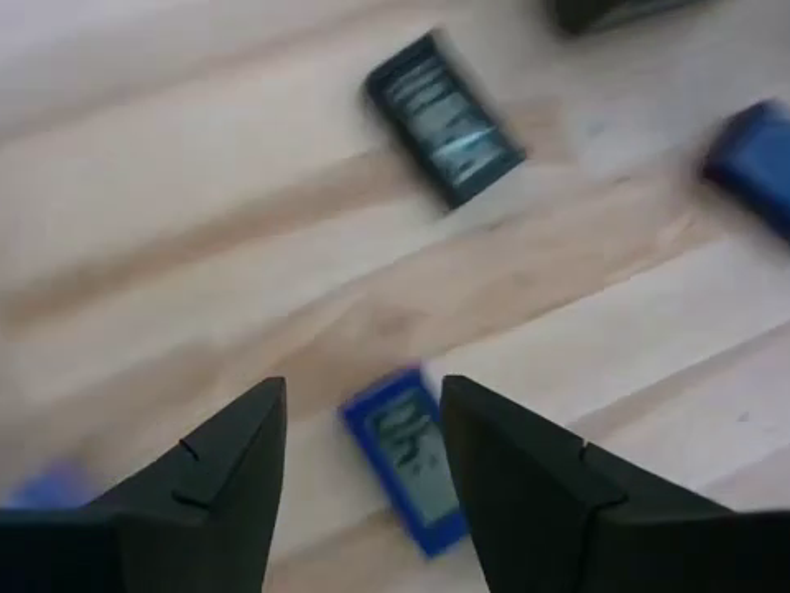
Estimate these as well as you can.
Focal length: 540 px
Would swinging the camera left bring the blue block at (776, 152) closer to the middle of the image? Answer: No.
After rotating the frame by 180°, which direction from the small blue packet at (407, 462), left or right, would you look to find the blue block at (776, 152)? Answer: Left.
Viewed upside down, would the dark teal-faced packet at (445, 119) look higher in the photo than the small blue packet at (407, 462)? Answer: No.
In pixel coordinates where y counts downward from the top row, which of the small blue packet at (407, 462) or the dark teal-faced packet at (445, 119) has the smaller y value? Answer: The dark teal-faced packet.
